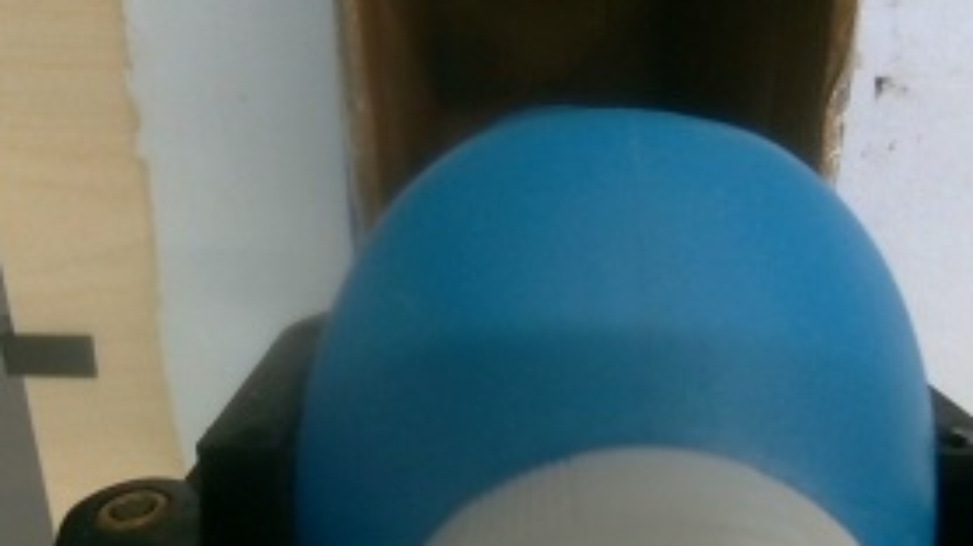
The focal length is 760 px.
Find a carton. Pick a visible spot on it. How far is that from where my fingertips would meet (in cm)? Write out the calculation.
Where the fingertips would meet: pixel (555, 362), depth: about 11.4 cm
Carton: pixel (663, 1), depth: about 29.3 cm
Ahead = object depth - fingertip depth = 29.3 - 11.4 = 17.9 cm
Right of the fingertips: about 5.7 cm
Down from the fingertips: about -12.8 cm
Straight-line distance = sqrt(ahead^2 + right^2 + down^2) = sqrt(17.9^2 + 5.7^2 + (-12.8)^2) = 22.7 cm
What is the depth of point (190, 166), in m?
0.33
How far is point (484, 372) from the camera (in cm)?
6.8
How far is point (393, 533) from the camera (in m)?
0.07
